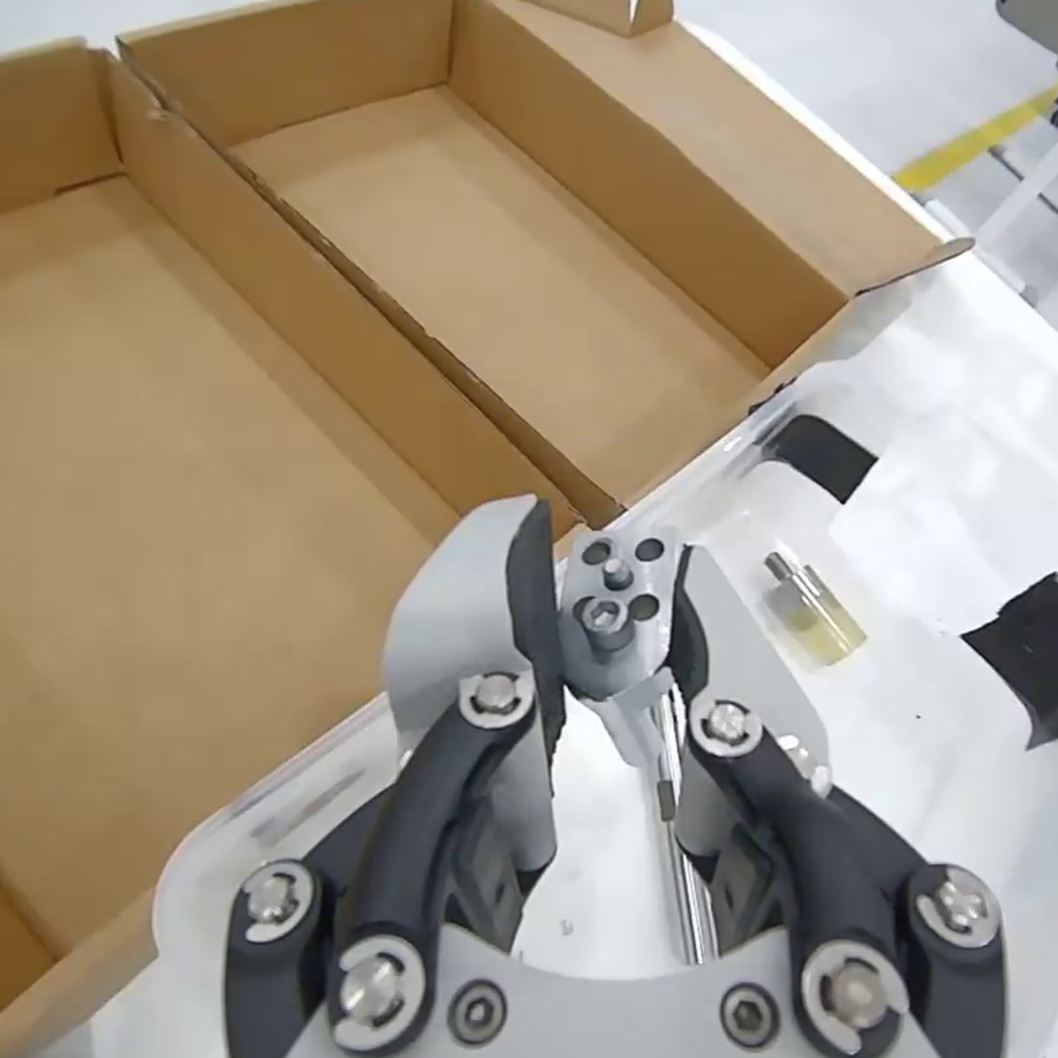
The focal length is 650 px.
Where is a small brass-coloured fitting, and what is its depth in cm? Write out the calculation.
Position in the image: (805, 621)
Edge pixels: (764, 558), (846, 657)
Span in pixels = √((846 - 764)² + (657 - 558)²) = 129 px
Physical span ≈ 6.2 cm
Distance = focal length · physical span / span in pixels = 650 · 6.2 / 129 = 31.2 cm
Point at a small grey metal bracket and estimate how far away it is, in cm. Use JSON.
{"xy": [613, 621], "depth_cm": 12.0}
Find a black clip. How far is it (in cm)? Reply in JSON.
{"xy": [1045, 648], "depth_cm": 27.8}
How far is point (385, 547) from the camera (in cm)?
27.1
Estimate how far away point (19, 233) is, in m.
0.279
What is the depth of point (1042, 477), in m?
0.452
